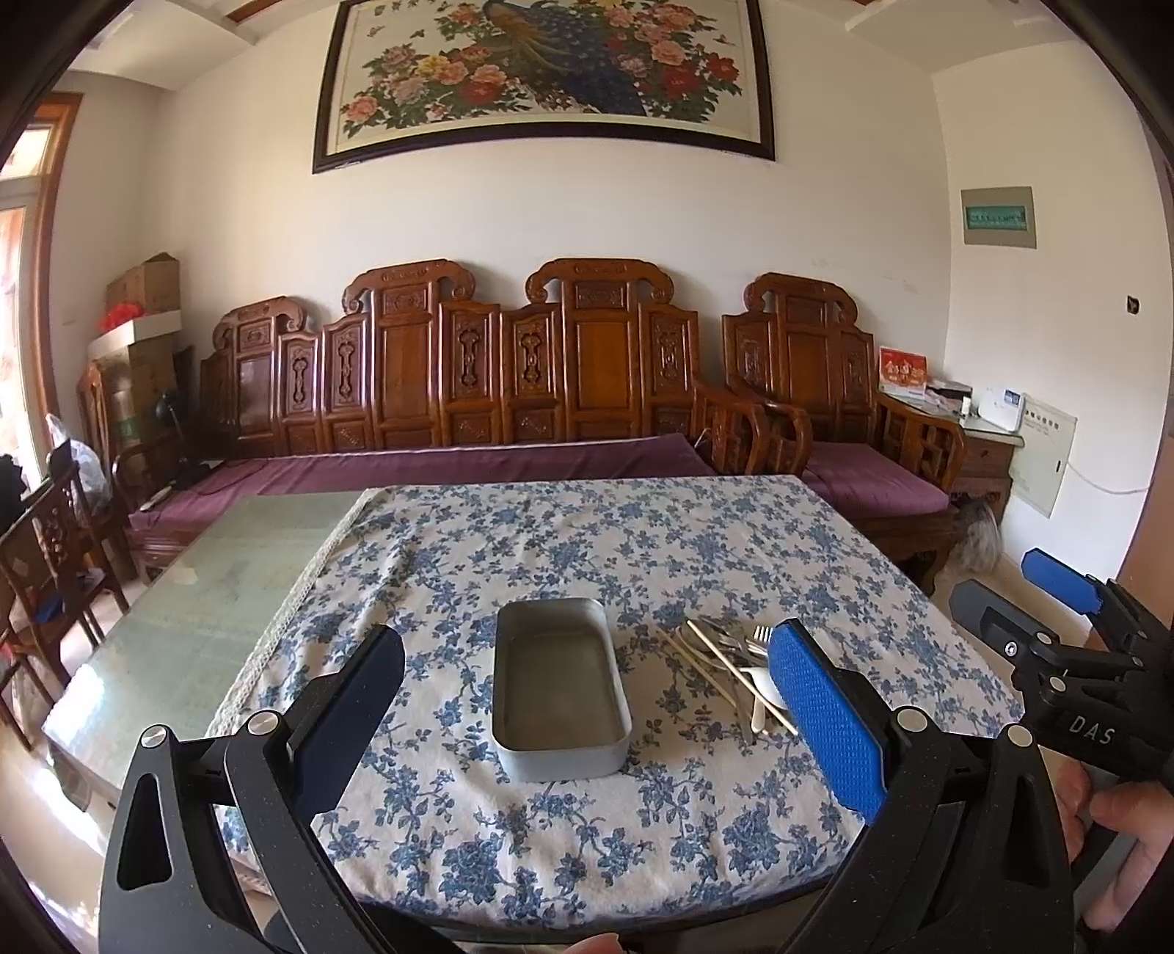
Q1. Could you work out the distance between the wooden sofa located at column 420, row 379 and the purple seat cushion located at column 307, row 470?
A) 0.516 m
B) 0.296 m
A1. A

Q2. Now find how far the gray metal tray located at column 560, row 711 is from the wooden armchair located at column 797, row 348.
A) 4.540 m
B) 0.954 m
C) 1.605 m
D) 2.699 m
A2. C

